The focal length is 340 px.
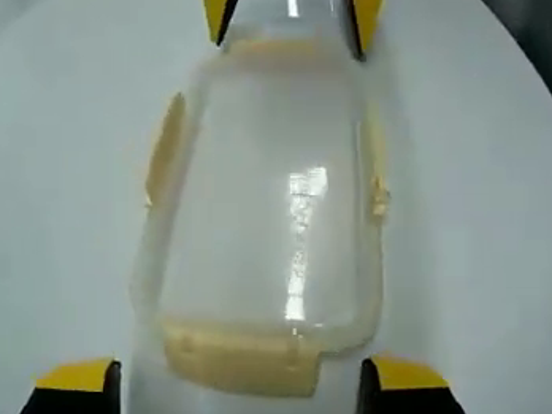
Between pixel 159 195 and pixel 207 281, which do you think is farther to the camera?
pixel 159 195

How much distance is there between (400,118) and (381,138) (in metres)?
0.021

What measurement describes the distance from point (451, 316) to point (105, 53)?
329 millimetres

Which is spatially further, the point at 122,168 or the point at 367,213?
the point at 122,168

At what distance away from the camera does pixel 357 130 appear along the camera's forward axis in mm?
181

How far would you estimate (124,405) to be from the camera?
125 mm

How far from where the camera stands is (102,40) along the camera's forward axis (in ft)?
0.895

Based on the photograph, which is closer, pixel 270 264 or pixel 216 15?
pixel 270 264

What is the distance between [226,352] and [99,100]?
20.6 centimetres

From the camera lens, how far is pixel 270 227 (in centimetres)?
16.0

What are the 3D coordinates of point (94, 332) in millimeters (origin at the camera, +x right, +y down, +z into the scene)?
(-90, 63, 143)

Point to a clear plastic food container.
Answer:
(265, 210)

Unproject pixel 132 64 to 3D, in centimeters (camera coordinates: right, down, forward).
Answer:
(-11.7, -11.8, 24.1)

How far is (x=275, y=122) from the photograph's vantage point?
19.0 cm

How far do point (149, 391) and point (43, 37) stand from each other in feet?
1.420

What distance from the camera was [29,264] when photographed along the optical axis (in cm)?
16.5

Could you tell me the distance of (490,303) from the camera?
5.11 inches

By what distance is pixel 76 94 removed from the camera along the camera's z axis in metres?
0.235
